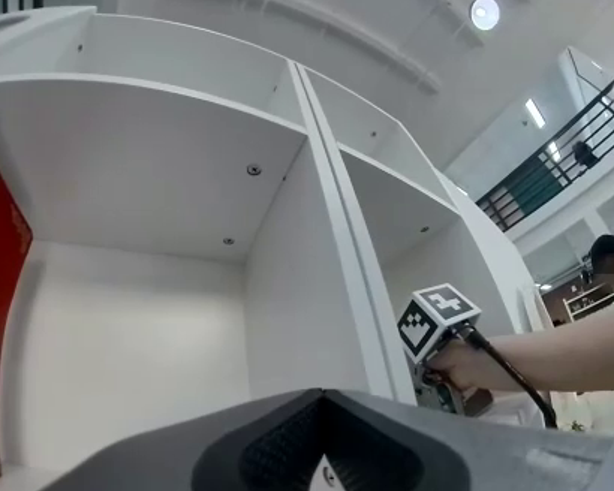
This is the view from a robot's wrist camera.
Looking from the camera, how much further away is the surface at <201, 289> than the surface at <313, 222>? Answer: Around 0.143 m deeper.
Give me the depth of the surface at <432, 119>. Answer: It's roughly 3.157 m from the lens.
how far away is the surface at <256, 225> from the camera in this shot Answer: Maybe 0.303 m.
What depth does the camera see the surface at <517, 306> at? Answer: Somewhere near 0.885 m.
Estimate the distance that separates the surface at <256, 225> and the surface at <403, 80>. Answer: approx 3.753 m
Depth of the surface at <514, 166> from the viewer? Answer: Depth: 2.811 m.
For the log: distance between the surface at <432, 119> and the surface at <517, 306>? Answer: Roughly 3.394 m in a straight line.
